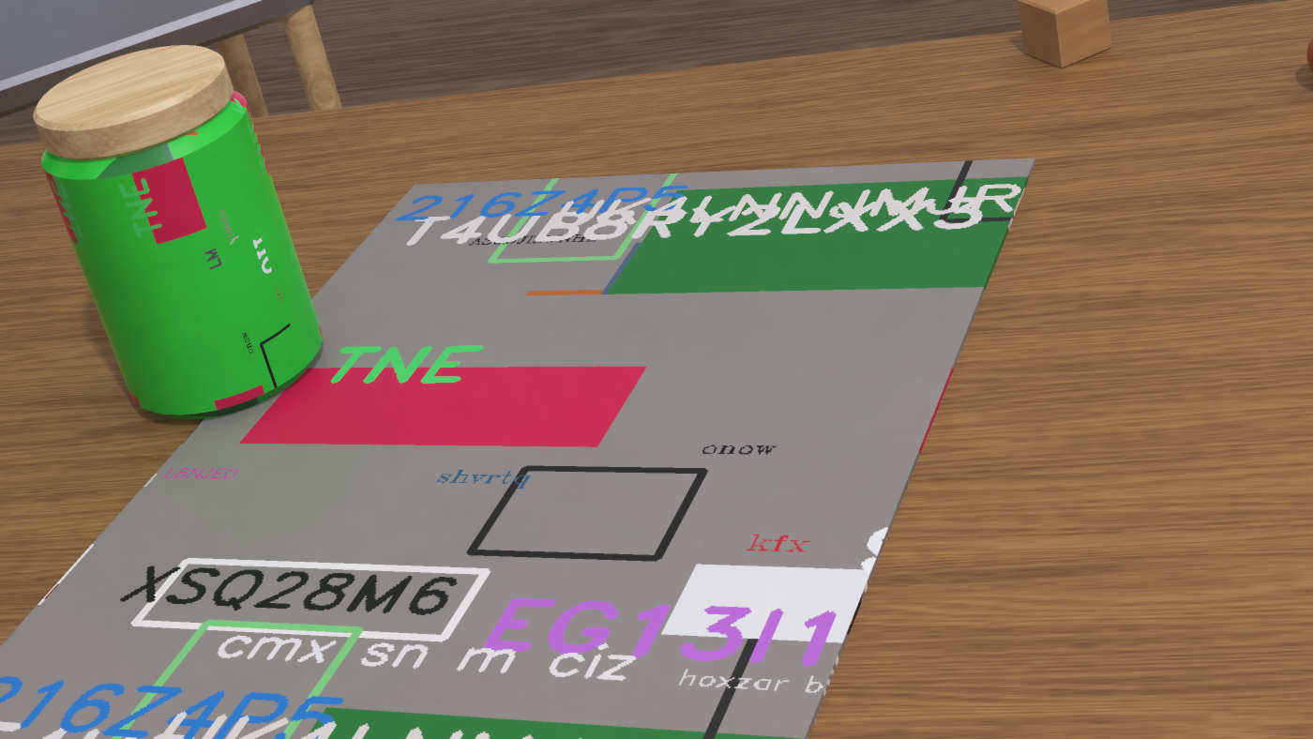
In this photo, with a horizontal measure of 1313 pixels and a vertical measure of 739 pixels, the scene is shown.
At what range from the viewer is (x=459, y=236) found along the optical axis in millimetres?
915

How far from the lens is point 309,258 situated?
3.058 ft

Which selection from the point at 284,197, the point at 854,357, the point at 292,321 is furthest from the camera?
the point at 284,197

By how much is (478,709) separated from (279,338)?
0.238 m

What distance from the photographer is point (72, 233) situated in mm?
789

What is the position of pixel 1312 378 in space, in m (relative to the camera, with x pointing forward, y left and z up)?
(0.687, -0.215, -0.003)

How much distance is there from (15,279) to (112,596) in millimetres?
309

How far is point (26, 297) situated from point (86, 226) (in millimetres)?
199

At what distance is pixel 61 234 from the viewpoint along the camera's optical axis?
101.6cm

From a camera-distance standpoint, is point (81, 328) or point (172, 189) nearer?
point (172, 189)

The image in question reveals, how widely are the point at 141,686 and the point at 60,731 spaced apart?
0.092 feet

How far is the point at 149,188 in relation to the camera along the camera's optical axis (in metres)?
0.763

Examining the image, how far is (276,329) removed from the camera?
0.809 meters

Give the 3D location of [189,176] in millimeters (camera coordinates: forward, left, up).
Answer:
(767, 171, 70)

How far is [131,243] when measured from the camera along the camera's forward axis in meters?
0.773

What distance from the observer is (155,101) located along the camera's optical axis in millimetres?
760

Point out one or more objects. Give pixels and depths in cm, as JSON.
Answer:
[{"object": "jar", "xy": [178, 231], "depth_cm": 77.3}]

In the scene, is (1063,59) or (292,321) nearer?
(292,321)
